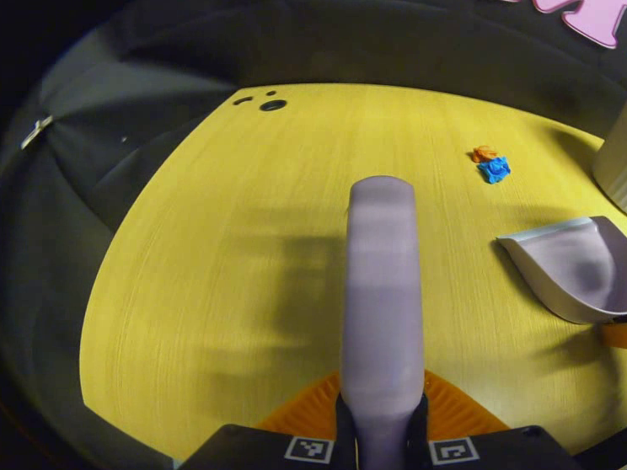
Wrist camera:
What distance is pixel x=290, y=118 from the camera at? Use cm. No need to be exact.
Answer: 45 cm
Tell which is farther away: pixel x=297, y=68 or pixel x=180, y=201.
Answer: pixel x=297, y=68
In this picture, how far from the camera is pixel x=269, y=208? Use cm. No need to be exact.
Answer: 32 cm
Please determine whether pixel x=397, y=419 is closer to the camera than pixel x=208, y=291. (yes/no)
Answer: yes
Tell me the distance from the viewpoint to pixel x=327, y=82. Use cm. No need to be exact.
Answer: 52 cm
what is distance between pixel x=327, y=82 and pixel x=397, y=419
Use cm. No need to be exact.
Answer: 64 cm
